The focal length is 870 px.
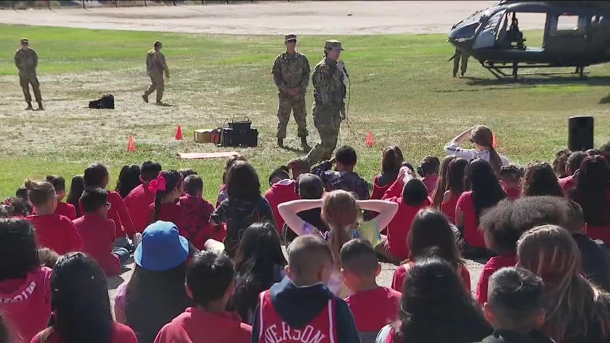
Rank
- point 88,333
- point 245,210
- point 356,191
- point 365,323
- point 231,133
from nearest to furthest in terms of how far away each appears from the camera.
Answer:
point 88,333
point 365,323
point 245,210
point 356,191
point 231,133

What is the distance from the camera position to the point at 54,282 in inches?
157

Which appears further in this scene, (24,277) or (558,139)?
(558,139)

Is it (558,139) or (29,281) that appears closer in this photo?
(29,281)

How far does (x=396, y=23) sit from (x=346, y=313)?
197 ft

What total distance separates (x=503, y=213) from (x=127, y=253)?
14.6 feet

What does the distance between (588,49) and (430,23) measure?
33667mm

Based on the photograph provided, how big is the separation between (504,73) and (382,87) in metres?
5.87

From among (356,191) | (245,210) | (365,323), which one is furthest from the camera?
(356,191)

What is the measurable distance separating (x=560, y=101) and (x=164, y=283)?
780 inches

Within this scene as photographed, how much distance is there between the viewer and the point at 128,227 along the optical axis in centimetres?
845

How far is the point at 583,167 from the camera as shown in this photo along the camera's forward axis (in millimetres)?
7664

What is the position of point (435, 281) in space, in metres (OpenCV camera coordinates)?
(0.57, 0.48, 3.81)

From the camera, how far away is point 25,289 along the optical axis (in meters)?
4.75

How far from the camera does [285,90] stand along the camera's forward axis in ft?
54.9

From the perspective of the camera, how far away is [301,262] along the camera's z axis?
4.00 meters

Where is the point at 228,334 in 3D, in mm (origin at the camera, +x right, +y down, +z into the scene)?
(-369, 787, 4199)

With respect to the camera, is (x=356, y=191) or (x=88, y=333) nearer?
(x=88, y=333)

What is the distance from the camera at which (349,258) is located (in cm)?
442

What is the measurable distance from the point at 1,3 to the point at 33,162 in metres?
64.3

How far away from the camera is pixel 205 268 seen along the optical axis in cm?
414

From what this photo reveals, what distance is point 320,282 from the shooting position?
13.2 feet

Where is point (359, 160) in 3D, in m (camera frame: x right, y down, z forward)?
(0.92, -0.19, 14.66)
